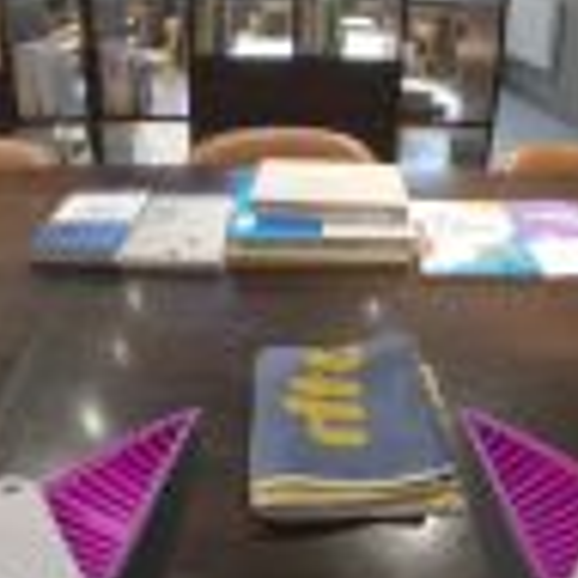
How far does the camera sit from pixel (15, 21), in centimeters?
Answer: 171 centimeters from the camera.
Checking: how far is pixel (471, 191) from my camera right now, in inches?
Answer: The depth is 39 inches.
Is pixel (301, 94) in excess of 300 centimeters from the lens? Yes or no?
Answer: No
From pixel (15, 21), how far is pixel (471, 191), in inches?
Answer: roughly 72 inches
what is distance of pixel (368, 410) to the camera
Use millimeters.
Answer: I'd say 479 millimeters.
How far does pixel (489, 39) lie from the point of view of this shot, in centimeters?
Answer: Close to 173 centimeters.
